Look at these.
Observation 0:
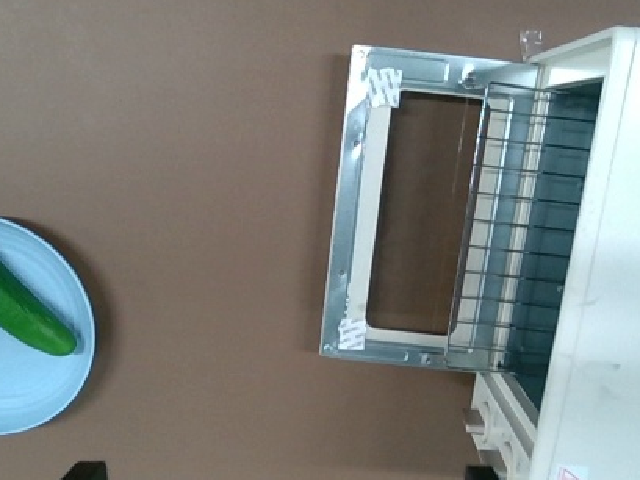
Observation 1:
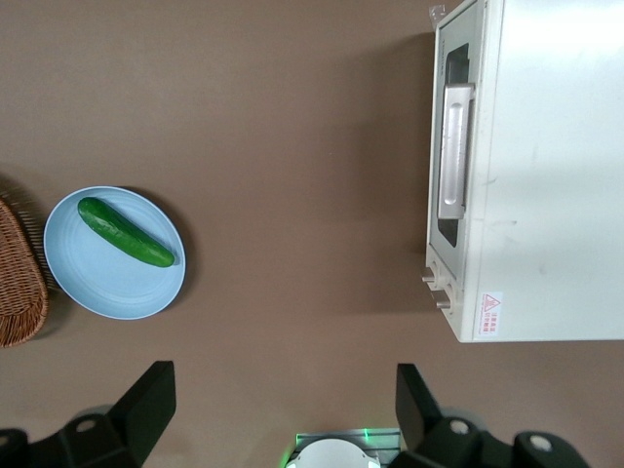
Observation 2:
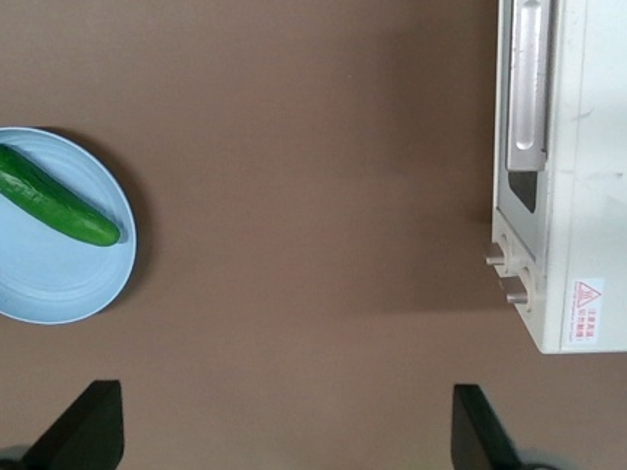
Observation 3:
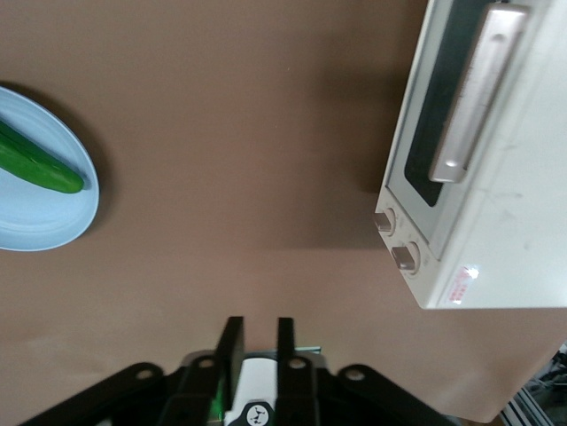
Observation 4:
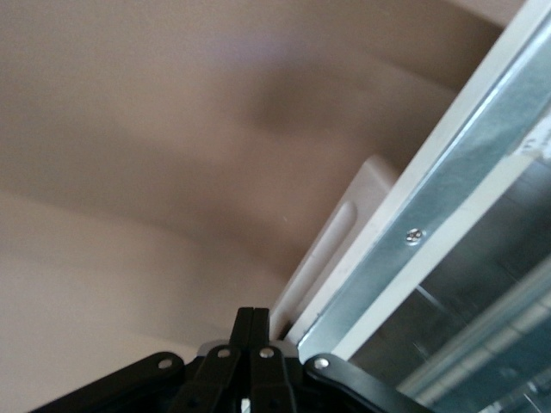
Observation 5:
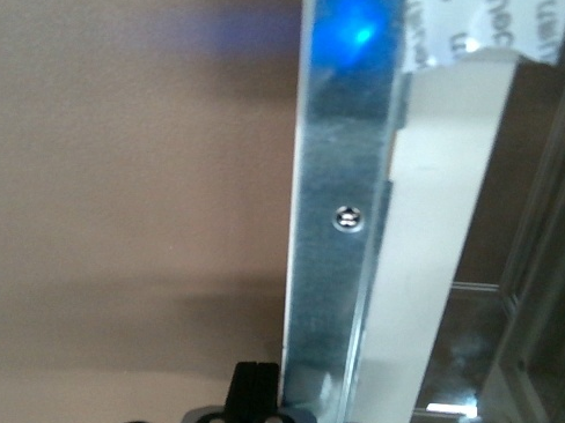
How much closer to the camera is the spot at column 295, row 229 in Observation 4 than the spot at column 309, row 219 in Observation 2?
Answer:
392 mm
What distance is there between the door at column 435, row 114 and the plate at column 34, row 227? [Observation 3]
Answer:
532 mm
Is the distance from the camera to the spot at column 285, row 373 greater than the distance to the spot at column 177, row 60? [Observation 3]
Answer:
no
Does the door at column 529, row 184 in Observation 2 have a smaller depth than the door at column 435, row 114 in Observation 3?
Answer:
no
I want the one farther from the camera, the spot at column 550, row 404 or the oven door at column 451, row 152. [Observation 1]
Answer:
the spot at column 550, row 404
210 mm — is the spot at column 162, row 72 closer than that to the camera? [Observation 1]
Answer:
no
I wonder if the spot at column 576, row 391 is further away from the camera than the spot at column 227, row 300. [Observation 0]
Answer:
no
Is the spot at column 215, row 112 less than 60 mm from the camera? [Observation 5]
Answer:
no
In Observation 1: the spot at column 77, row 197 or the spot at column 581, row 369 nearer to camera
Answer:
the spot at column 77, row 197
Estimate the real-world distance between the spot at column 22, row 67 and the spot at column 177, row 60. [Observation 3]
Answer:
169 mm
